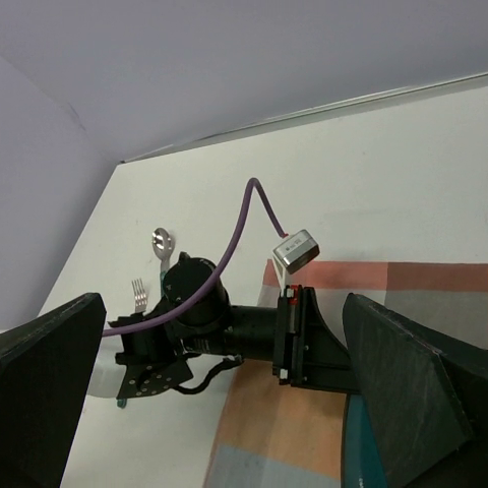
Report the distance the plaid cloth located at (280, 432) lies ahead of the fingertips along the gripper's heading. 5.0 cm
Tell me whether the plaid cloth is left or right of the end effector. right
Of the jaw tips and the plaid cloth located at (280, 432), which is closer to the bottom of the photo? the plaid cloth located at (280, 432)
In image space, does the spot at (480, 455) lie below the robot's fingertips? yes
